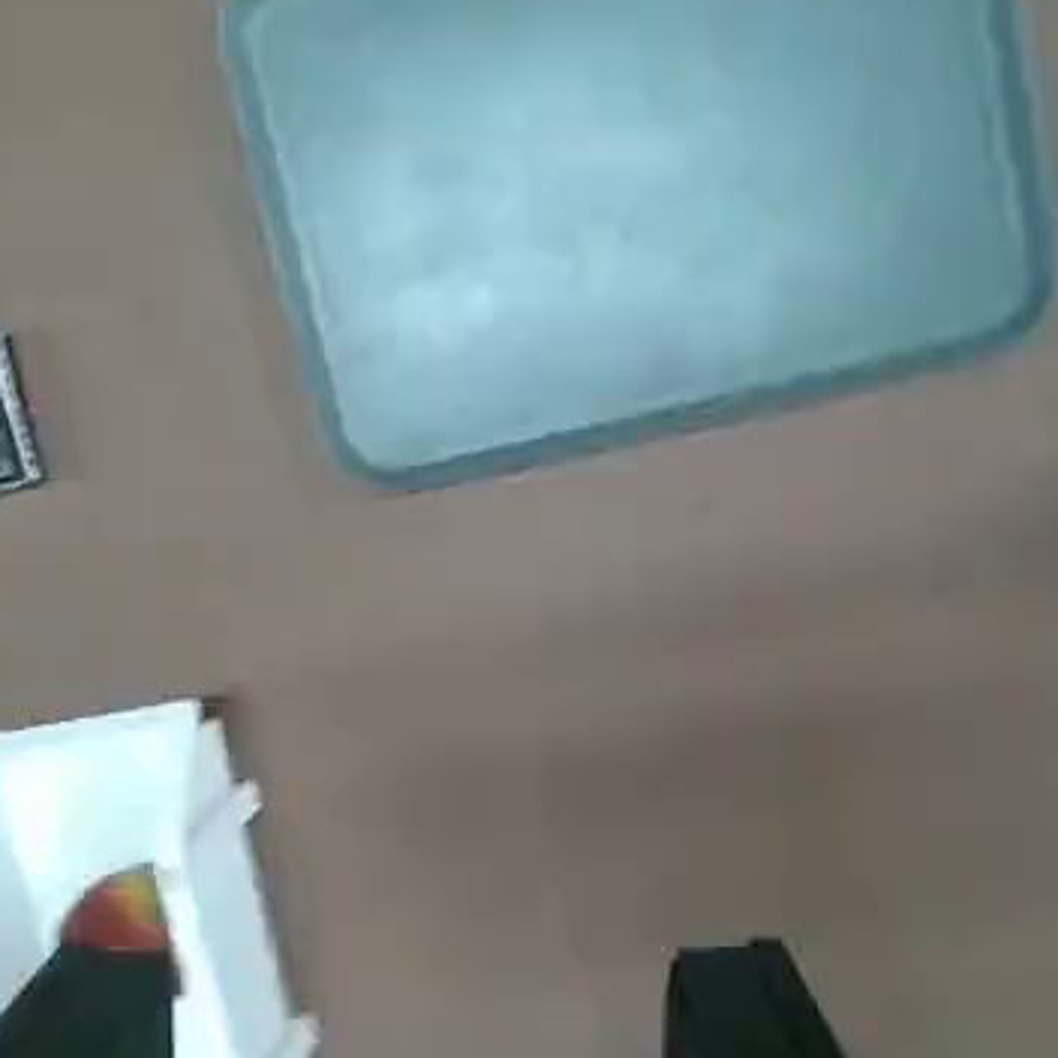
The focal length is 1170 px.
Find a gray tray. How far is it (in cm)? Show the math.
Pixel: (644, 136)
Edge pixels: (266, 232), (1020, 54)
Size in the image = √((1020 − 266)² + (232 − 54)²) = 775 px
Real size ≈ 35.5 cm
Depth = focal length × real size ÷ size in the image = 1170 × 35.5 ÷ 775 = 53.6 cm
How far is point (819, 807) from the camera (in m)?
0.586
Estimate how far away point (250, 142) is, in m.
0.553
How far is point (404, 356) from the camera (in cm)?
56.4
